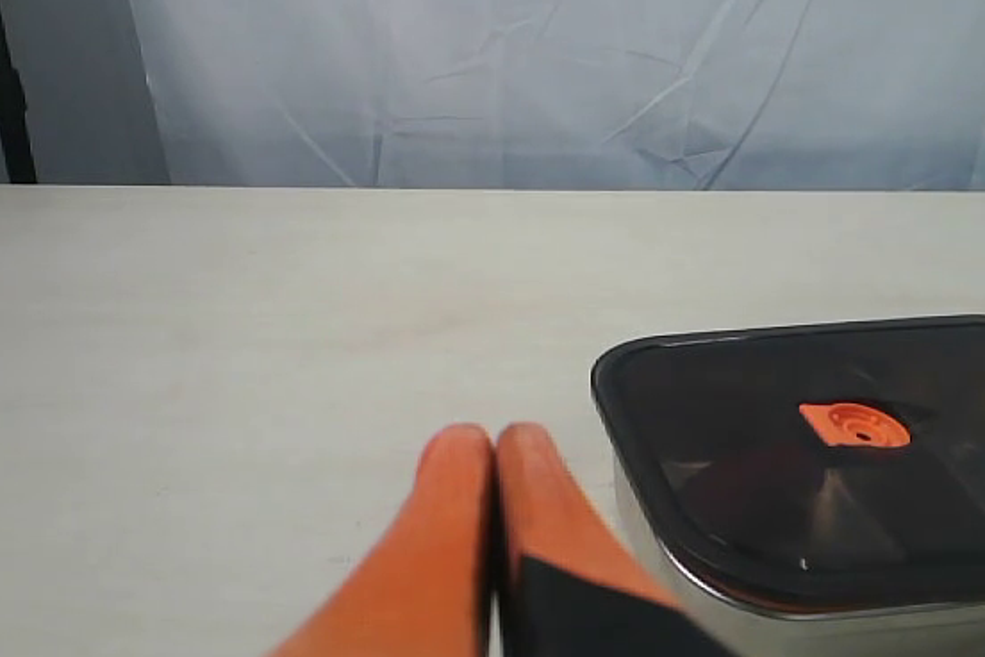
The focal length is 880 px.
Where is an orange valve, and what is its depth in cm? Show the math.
Location: (844, 424)
Edges: (808, 422), (902, 427)
Apparent size = sqrt((902 - 808)^2 + (427 - 422)^2) = 94 px
Actual size ≈ 3.3 cm
Distance from the camera = focal length * actual size / apparent size = 880 * 3.3 / 94 = 30.9 cm
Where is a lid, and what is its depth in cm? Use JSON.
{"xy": [839, 465], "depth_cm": 29.9}
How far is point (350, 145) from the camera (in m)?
0.760
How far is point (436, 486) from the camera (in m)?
0.097
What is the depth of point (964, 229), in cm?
63.4
